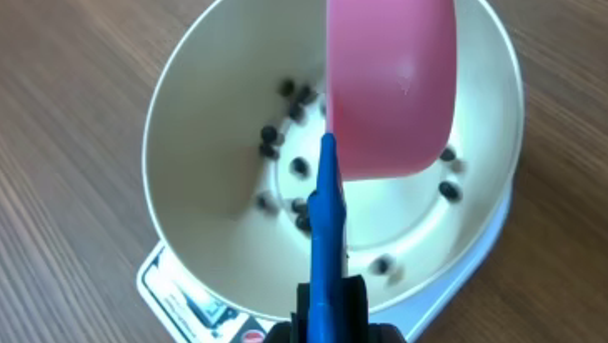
Which has the larger depth value, point <313, 322> or point <207, 144>?
=> Point <207, 144>
Give me the depth of point <380, 227>. Give it in m.
=> Roughly 0.269m
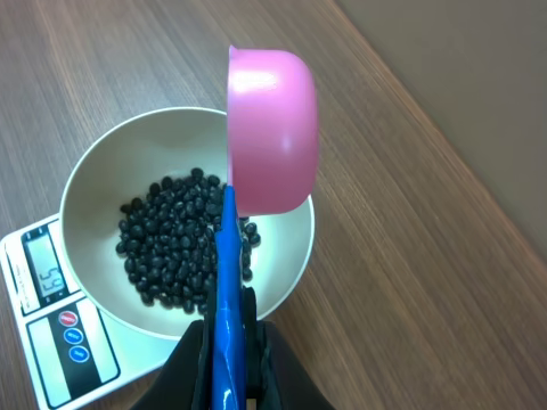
Which has the larger depth value, point <344, 312> or point <104, 297>?
=> Point <344, 312>
Give me the depth of point <237, 26>. Give it in m.
=> Roughly 0.468m
